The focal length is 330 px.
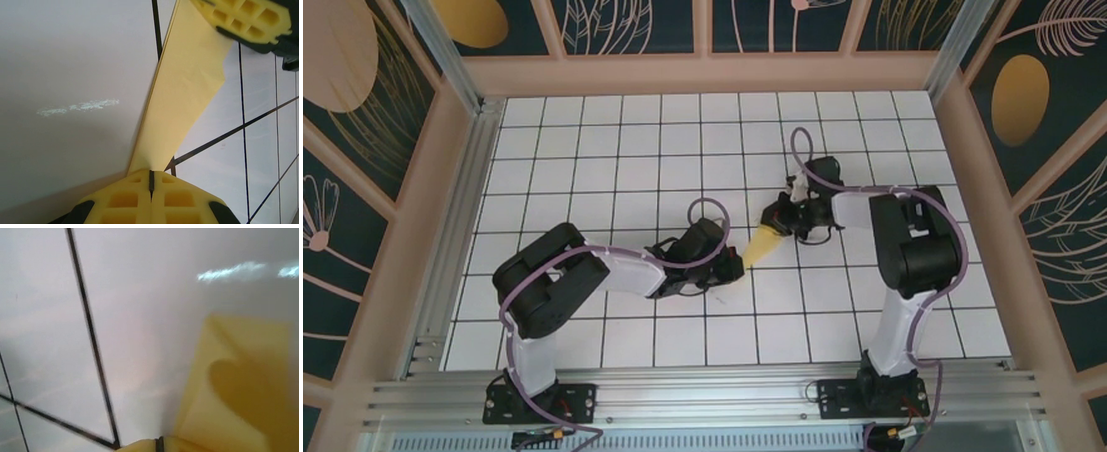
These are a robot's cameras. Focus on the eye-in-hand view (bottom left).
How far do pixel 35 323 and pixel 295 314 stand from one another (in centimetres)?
10.9

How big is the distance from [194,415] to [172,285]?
0.108ft

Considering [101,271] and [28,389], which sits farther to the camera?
[28,389]

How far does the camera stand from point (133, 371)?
9.8 cm

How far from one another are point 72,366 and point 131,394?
0.034 m

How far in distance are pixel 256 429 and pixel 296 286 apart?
0.032 metres

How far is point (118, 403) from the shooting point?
109 mm

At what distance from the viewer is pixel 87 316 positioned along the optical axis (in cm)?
10.7

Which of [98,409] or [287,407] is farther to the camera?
[98,409]

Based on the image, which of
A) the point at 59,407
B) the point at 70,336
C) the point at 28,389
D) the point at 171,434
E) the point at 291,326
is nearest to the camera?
the point at 291,326

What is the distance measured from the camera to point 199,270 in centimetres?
7.0

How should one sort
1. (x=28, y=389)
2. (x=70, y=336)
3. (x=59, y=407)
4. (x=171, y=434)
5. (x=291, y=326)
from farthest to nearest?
1. (x=28, y=389)
2. (x=59, y=407)
3. (x=70, y=336)
4. (x=171, y=434)
5. (x=291, y=326)

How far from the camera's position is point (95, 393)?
11.7 centimetres

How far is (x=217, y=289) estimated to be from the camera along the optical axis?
6.8cm

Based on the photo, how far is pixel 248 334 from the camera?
6.6 cm

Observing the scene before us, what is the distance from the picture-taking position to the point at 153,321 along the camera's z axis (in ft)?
0.280

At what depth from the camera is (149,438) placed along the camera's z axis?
101 mm

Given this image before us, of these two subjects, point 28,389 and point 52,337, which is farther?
point 28,389

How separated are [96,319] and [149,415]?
0.110ft

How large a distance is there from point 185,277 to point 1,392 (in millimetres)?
169

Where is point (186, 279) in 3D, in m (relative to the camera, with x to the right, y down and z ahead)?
(0.008, -0.013, 0.073)

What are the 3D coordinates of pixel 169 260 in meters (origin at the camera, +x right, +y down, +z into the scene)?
(0.005, -0.018, 0.076)

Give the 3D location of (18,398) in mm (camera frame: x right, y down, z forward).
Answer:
(-71, 32, 182)
